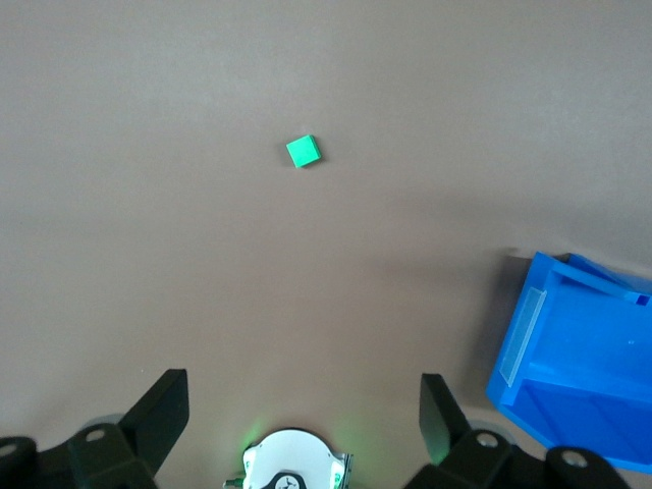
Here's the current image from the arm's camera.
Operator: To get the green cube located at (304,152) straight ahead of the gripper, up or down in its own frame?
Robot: up
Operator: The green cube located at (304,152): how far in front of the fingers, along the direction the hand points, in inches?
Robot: 15.4
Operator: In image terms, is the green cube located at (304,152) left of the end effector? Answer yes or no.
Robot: Yes.
